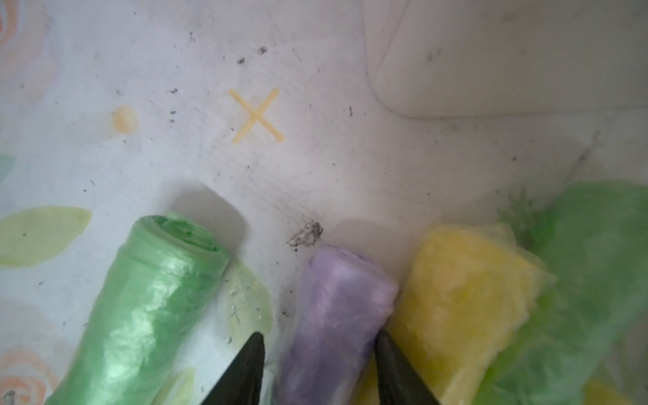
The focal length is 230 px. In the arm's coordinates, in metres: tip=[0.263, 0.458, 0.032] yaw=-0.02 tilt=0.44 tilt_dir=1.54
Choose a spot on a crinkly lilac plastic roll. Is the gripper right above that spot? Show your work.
Crinkly lilac plastic roll: pixel (336, 307)
Where the gripper would land: (319, 341)
Error right in the image ≈ 0.006 m
Error up in the image ≈ 0.019 m
Image right, in the arm's axes = (cos(yaw), sin(yaw)) = (cos(-0.02), sin(-0.02)) = (1.000, -0.020)
Image up, in the arm's axes = (-sin(yaw), cos(yaw)) = (0.020, 1.000)
Move = error right * image right + error up * image up = 0.006 * (1.000, -0.020) + 0.019 * (0.020, 1.000) = (0.006, 0.019) m
Target = tip + move = (0.263, 0.458) + (0.006, 0.019) = (0.269, 0.477) m
Length of the move = sqrt(0.006^2 + 0.019^2) = 0.01992 m
Lined up (within 0.02 m)? 0.01992 < 0.02, so yes
